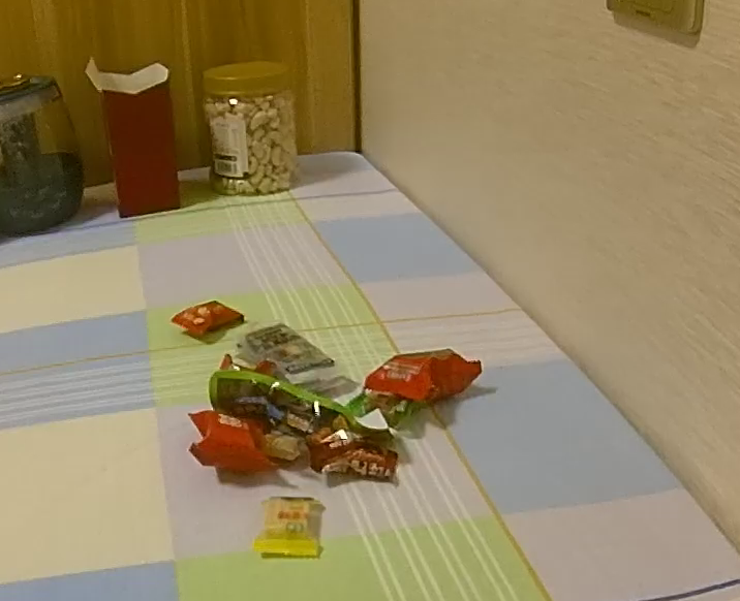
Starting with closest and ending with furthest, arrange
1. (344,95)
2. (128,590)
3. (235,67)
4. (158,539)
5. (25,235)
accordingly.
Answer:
(128,590) → (158,539) → (25,235) → (235,67) → (344,95)

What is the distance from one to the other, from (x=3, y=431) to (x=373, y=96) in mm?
622

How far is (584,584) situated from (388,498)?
11.9 cm

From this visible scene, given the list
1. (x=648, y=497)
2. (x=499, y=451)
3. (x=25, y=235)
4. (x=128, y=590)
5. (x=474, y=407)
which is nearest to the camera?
(x=128, y=590)

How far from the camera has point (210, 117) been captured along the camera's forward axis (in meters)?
0.835

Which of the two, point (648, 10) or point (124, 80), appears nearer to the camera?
point (648, 10)

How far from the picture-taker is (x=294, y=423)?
45.0cm

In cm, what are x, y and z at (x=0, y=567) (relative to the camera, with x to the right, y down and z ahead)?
(-19.6, 13.6, 35.9)

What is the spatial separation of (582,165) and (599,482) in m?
0.219

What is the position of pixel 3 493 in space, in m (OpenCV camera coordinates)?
(-0.219, 0.109, 0.415)

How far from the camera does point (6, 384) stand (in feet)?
1.715

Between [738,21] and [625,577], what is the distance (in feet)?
0.959

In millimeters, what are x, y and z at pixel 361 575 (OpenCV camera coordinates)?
(-3, 134, 363)

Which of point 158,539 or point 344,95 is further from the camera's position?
point 344,95

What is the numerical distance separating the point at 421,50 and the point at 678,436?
18.99 inches

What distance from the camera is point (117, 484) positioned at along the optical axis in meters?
0.422

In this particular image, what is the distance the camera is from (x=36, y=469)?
435 millimetres

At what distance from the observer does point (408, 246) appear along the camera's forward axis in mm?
730

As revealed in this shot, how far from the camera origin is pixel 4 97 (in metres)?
0.724

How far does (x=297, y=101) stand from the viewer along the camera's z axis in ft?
3.131

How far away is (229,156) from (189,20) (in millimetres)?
189

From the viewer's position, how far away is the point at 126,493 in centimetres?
41.7
